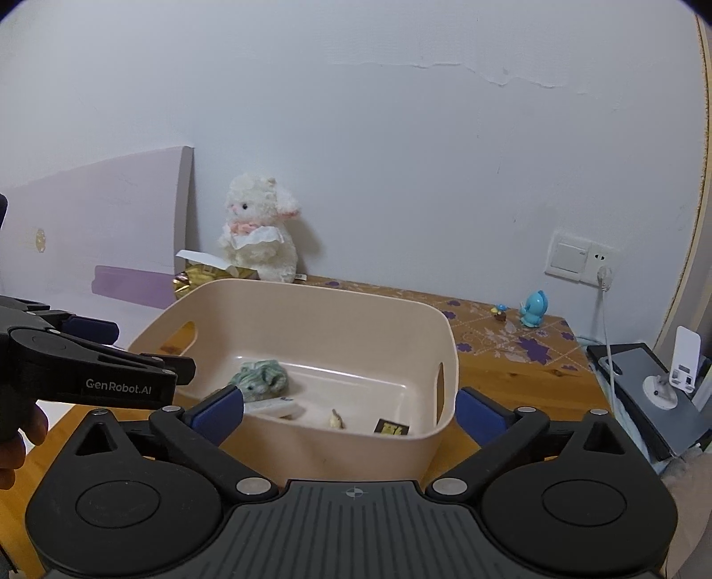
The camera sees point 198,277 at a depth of 21.7 inches.
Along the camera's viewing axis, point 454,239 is 24.9 inches out.
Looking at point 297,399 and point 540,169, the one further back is point 540,169.
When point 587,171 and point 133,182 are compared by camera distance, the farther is point 133,182.
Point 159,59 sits 21.1 inches from the camera.
